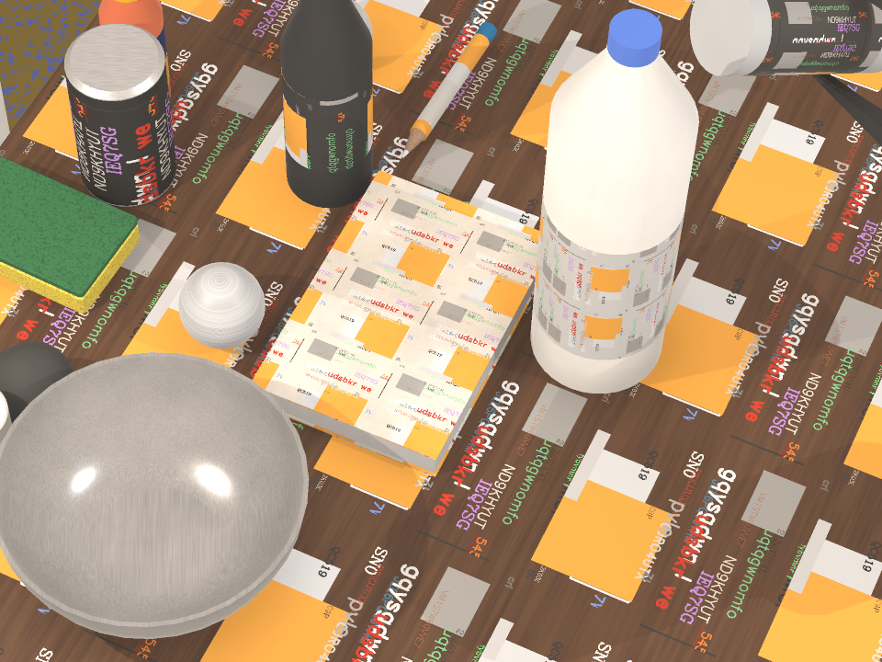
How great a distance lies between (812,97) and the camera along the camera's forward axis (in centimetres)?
180.4

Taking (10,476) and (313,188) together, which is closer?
(10,476)

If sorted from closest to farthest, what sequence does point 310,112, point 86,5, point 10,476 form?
1. point 10,476
2. point 310,112
3. point 86,5

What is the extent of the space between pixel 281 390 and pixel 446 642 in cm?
20.1

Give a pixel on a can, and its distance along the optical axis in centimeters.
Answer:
(121,113), 164.9 centimeters

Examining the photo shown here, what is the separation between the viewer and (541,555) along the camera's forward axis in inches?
62.53

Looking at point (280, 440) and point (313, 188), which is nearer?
point (280, 440)

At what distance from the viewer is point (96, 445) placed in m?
1.601

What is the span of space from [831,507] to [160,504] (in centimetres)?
42.7

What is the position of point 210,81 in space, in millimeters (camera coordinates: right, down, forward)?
(-164, -178, 1801)

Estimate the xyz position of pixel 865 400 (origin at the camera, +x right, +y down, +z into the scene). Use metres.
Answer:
(0.279, 0.046, 1.659)

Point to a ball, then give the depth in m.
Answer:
[221,305], 1.628 m

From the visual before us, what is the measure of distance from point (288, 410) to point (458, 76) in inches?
11.78

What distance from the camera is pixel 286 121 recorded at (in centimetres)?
169.0

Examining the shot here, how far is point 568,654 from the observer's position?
5.085 ft

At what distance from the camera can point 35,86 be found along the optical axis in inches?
106.01

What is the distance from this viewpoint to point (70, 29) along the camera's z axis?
2.739 metres

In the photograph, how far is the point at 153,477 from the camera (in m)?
1.608

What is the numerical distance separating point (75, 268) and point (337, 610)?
30.0cm
